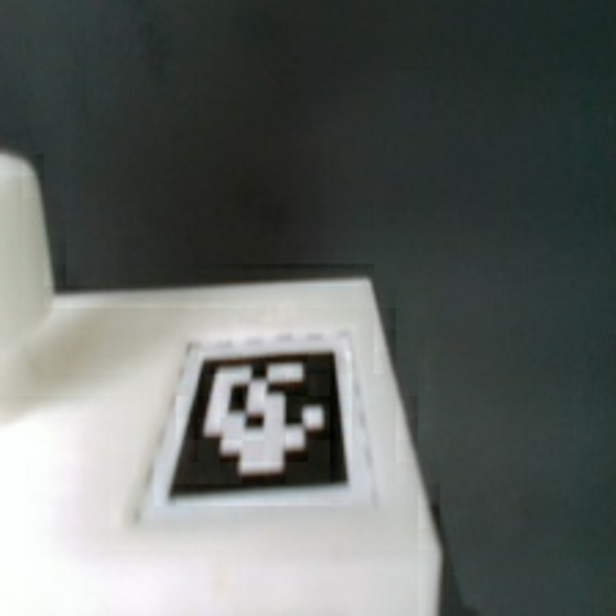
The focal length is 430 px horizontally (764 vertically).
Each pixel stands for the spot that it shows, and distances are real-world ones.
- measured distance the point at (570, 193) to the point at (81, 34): 6 inches
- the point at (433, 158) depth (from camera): 5 inches
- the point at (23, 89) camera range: 5 inches
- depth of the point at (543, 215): 5 inches
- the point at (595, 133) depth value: 5 inches
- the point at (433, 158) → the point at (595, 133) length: 2 inches
